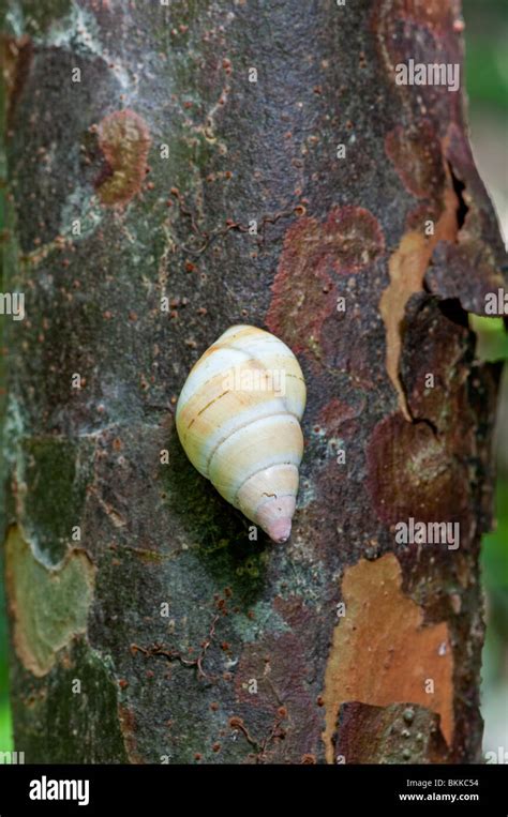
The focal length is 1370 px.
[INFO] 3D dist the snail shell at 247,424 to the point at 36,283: 7 centimeters
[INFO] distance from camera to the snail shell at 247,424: 31 centimeters
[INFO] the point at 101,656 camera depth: 33 centimeters
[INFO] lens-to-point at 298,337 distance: 32 centimeters
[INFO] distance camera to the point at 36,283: 35 centimeters
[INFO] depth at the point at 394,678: 33 centimeters
